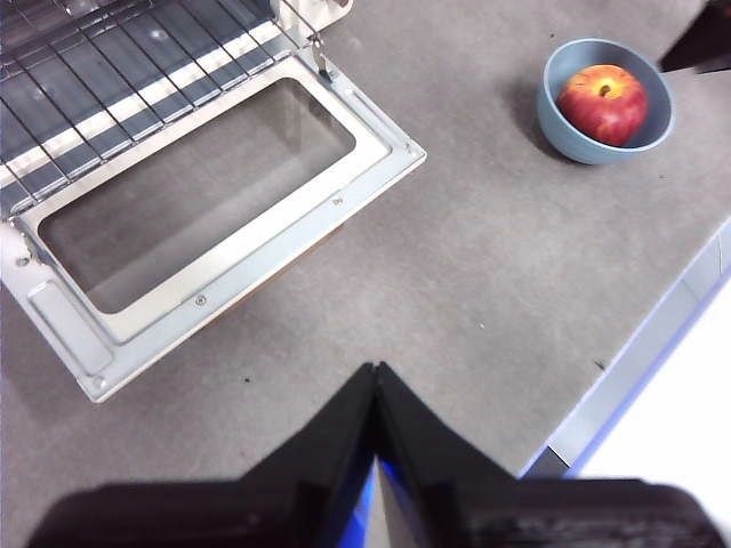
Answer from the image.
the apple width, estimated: 7 cm
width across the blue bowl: 11 cm
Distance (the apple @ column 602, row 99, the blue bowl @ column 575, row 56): 6 cm
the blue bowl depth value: 47 cm
